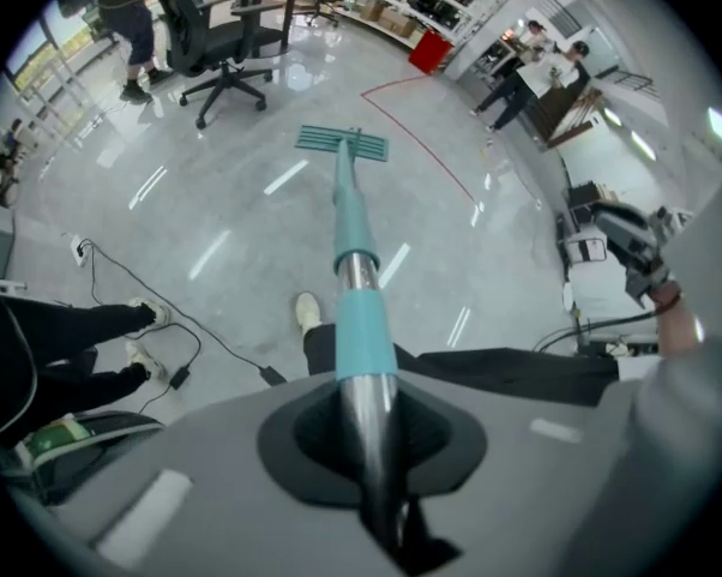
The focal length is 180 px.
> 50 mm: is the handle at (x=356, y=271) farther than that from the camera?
Yes.
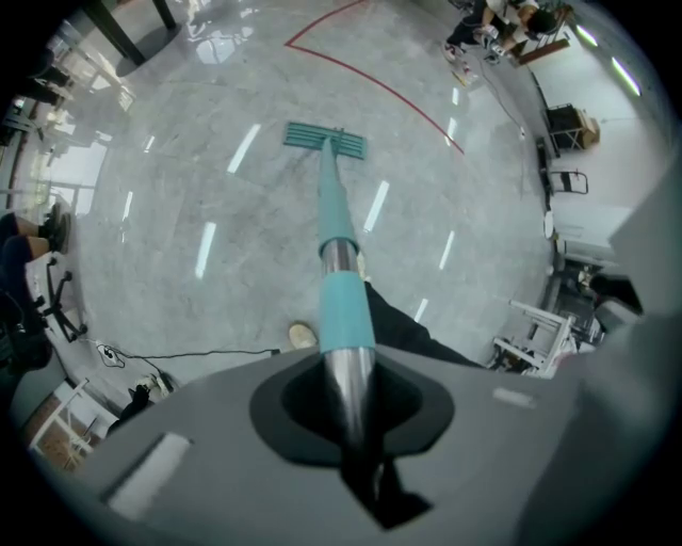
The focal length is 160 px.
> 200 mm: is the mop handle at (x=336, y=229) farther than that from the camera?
No.
